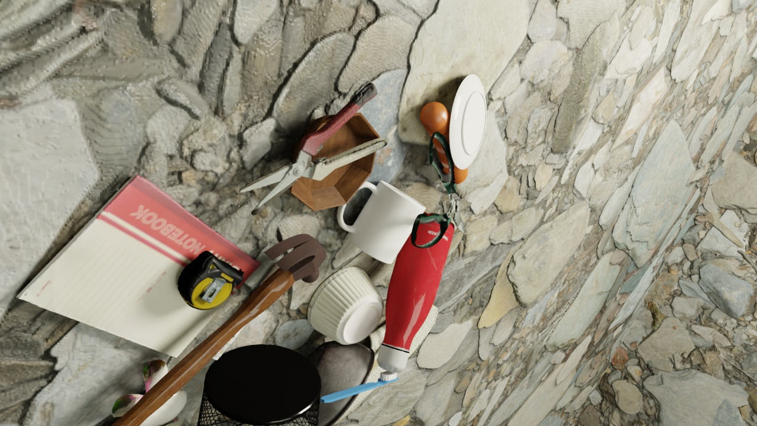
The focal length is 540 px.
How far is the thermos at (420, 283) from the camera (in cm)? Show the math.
Opposite edges: (434, 214), (388, 371)
Real size across the line of sight ≈ 24.6 cm
Size in pixels = √((434 - 388)² + (371 - 214)²) = 164 px
Depth = focal length · real size / size in pixels = 540 · 24.6 / 164 = 81.0 cm
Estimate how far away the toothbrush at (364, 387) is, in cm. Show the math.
Opposite edges: (321, 403), (397, 373)
Real size across the line of sight ≈ 11.0 cm
Size in pixels = √((397 - 321)² + (403 - 373)²) = 82 px
Depth = focal length · real size / size in pixels = 540 · 11.0 / 82 = 72.4 cm
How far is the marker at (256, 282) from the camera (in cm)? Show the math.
Opposite edges: (267, 260), (216, 360)
Real size across the line of sight ≈ 14.3 cm
Size in pixels = √((267 - 216)² + (360 - 260)²) = 112 px
Depth = focal length · real size / size in pixels = 540 · 14.3 / 112 = 68.9 cm
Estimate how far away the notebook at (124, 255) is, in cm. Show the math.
Opposite edges: (158, 187), (49, 311)
Real size across the line of sight ≈ 17.6 cm
Size in pixels = √((158 - 49)² + (311 - 187)²) = 165 px
Depth = focal length · real size / size in pixels = 540 · 17.6 / 165 = 57.6 cm
